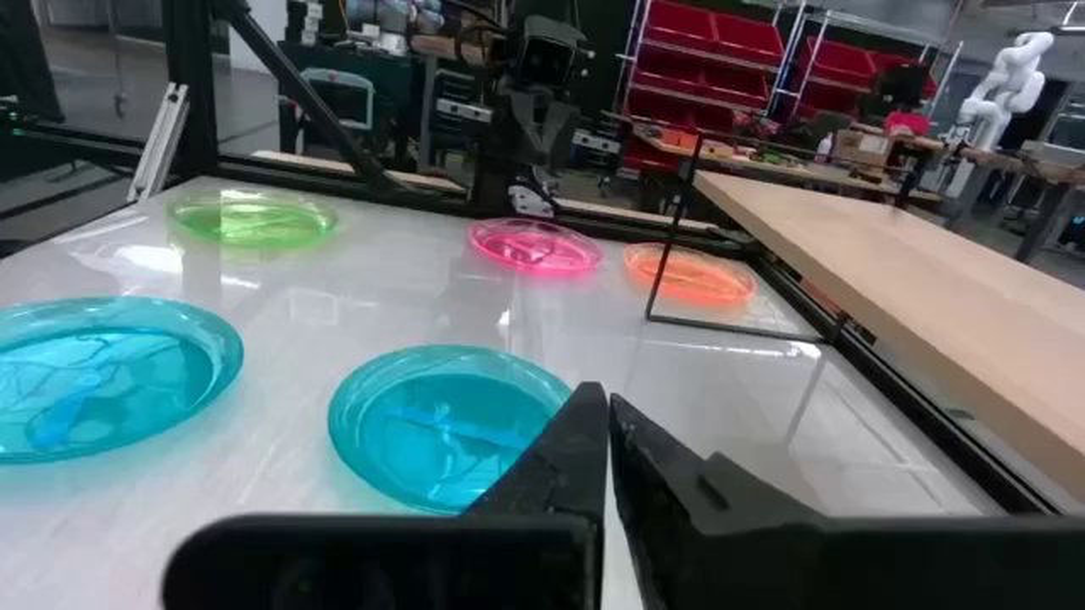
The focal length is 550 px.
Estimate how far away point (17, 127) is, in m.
0.630
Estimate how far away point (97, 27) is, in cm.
402.6
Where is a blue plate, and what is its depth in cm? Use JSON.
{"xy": [119, 363], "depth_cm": 31.5}
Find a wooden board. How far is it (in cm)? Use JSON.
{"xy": [980, 319], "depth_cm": 24.4}
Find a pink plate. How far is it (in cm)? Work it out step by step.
Location: (536, 246)
Edge pixels: (470, 236), (601, 256)
Apparent size = √((601 − 470)² + (256 − 236)²) = 133 px
True size ≈ 15.2 cm
Depth = focal length × true size / apparent size = 550 × 15.2 / 133 = 62.9 cm
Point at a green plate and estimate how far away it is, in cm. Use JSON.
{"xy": [250, 219], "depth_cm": 55.1}
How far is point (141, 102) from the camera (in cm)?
363.3
